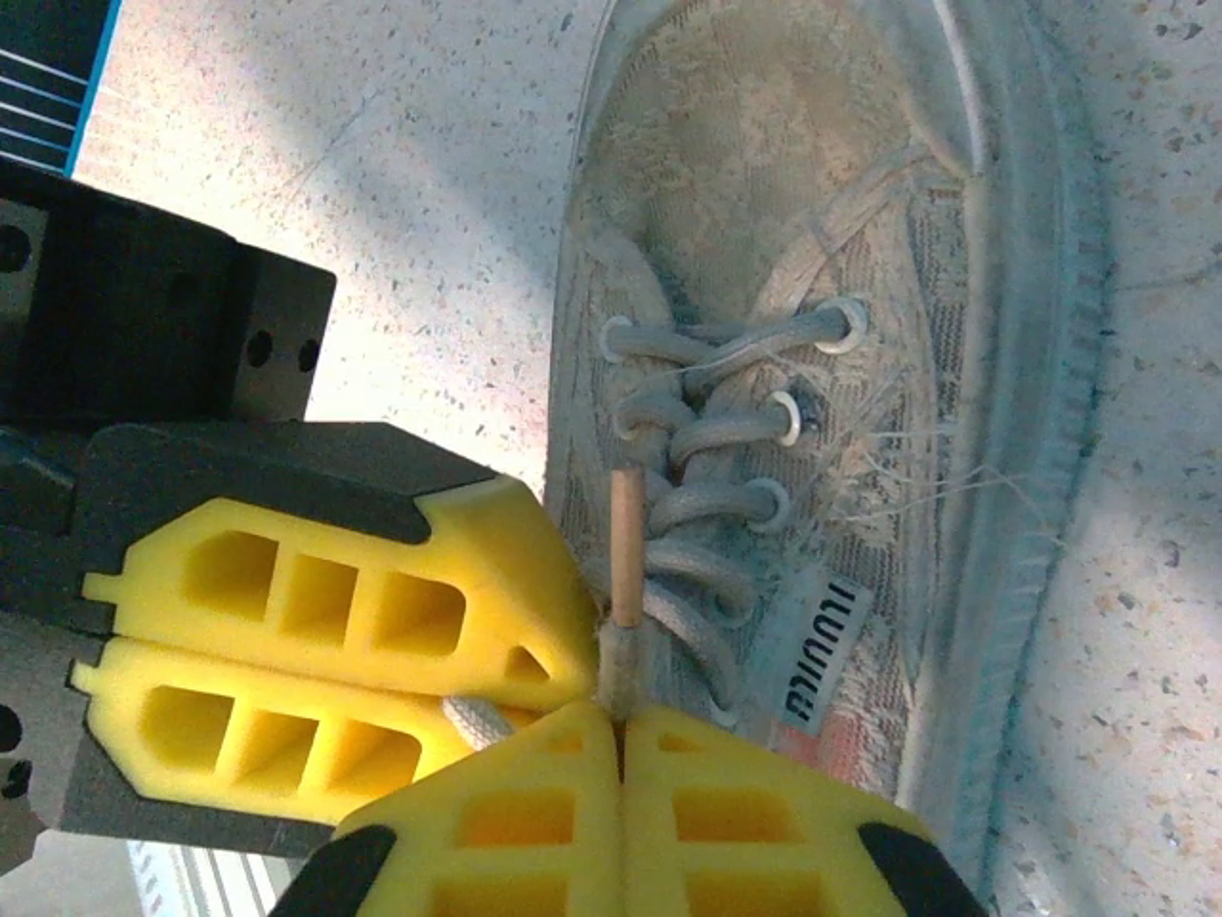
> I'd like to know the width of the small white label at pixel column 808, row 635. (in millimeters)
About 13 millimeters.
